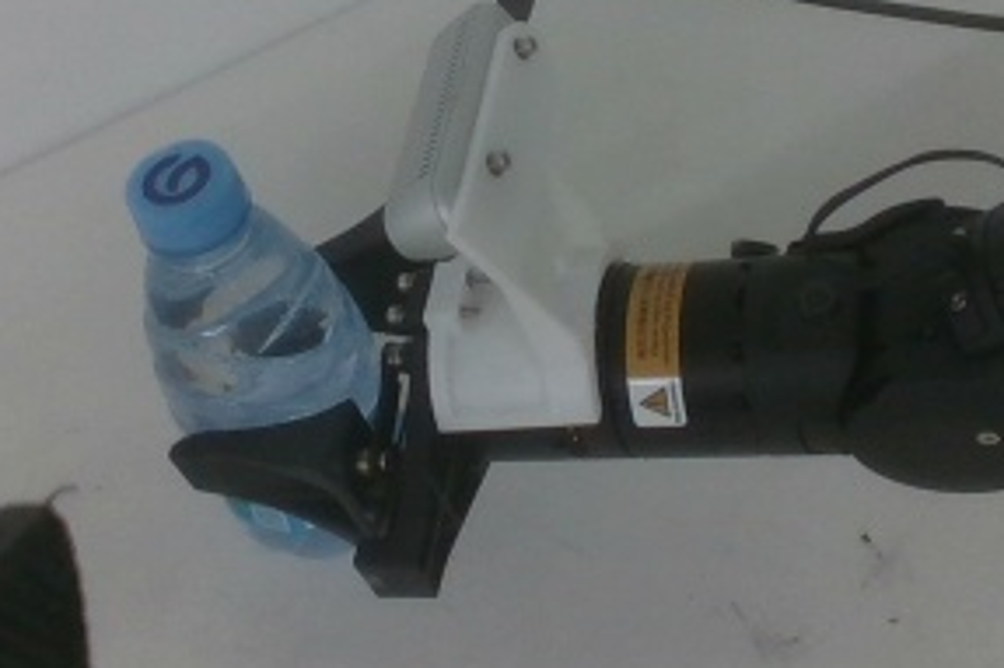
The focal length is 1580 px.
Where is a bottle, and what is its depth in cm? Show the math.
Location: (239, 316)
Edge pixels: (143, 297), (331, 272)
Span in pixels = √((331 - 143)² + (297 - 272)²) = 190 px
Real span ≈ 5.3 cm
Depth = focal length × real span / span in pixels = 1580 × 5.3 / 190 = 44.1 cm
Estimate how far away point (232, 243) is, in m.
0.436
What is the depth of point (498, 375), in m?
0.429
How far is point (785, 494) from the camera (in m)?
0.545
